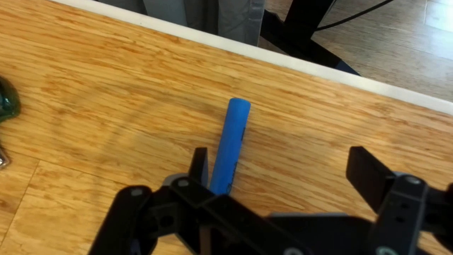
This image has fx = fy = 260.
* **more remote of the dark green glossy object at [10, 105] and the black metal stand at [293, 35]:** black metal stand
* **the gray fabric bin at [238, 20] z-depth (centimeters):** 47.2
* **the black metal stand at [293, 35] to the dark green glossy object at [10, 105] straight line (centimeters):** 85.3
